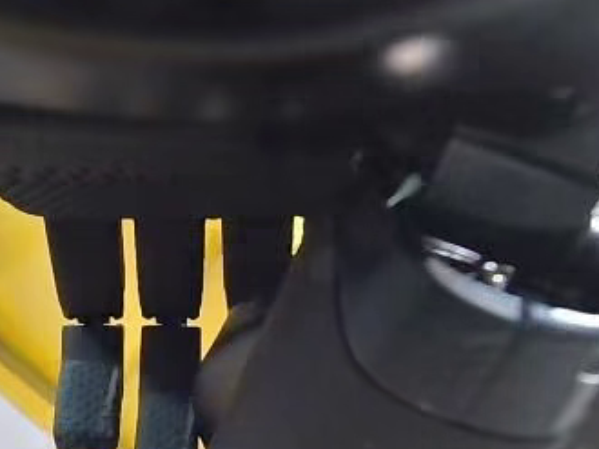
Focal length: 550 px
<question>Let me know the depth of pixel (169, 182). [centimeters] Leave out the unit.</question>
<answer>7.3</answer>
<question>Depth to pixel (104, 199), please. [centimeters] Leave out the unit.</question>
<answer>7.8</answer>
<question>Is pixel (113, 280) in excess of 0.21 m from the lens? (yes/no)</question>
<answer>no</answer>
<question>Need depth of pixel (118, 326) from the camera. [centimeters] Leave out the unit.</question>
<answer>13.5</answer>
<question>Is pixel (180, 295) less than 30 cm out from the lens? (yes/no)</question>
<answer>yes</answer>
